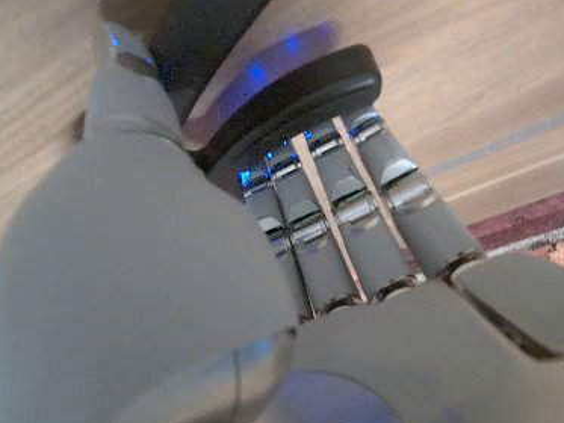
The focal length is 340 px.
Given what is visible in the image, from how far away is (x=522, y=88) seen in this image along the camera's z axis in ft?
0.74

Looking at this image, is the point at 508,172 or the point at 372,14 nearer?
the point at 372,14

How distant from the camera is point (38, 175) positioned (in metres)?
0.19

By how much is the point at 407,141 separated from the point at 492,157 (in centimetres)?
12.3

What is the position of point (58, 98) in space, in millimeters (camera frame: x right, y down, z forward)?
(-96, -44, 151)

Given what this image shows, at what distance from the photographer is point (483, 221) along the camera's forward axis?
52.1 cm

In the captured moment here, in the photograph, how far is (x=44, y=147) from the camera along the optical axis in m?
0.17

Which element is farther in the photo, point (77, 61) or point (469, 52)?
point (469, 52)

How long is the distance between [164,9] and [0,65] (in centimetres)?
6.5

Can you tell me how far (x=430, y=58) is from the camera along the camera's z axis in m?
0.18

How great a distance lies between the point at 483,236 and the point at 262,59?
492mm

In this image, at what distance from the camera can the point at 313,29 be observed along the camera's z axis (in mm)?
150

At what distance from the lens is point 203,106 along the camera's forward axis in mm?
172

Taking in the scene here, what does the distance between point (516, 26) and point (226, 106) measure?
15.6cm

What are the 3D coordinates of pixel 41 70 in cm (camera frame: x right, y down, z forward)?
(-9.3, -5.0, 13.8)

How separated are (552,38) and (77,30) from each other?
23.9cm

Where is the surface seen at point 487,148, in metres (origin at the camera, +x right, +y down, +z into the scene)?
(0.183, -0.051, 0.295)

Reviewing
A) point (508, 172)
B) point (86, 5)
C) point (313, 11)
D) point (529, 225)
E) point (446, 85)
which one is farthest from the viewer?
point (529, 225)

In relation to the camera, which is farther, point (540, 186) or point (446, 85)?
point (540, 186)

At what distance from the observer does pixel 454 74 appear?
19.7 cm

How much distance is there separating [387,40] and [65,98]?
148mm

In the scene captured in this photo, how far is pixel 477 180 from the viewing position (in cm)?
35.7

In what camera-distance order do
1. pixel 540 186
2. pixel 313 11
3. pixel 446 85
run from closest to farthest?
1. pixel 313 11
2. pixel 446 85
3. pixel 540 186
